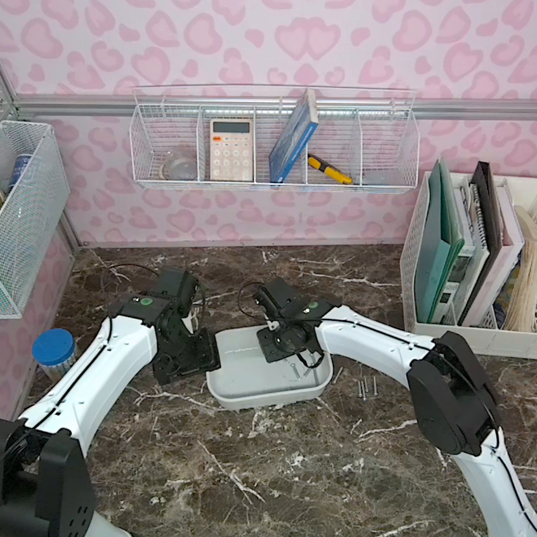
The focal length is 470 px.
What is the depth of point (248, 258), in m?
1.213
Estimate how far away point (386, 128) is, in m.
1.028
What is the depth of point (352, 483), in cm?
85.4
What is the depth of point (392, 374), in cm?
62.8
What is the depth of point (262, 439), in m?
0.908
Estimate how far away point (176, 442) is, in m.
0.902
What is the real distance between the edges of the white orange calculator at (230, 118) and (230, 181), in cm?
12.7
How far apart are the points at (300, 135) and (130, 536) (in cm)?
70.8
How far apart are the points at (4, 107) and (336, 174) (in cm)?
67.3
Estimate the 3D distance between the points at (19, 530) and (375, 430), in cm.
64.0
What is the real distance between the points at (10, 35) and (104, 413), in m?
0.762
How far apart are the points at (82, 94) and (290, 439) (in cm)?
80.4
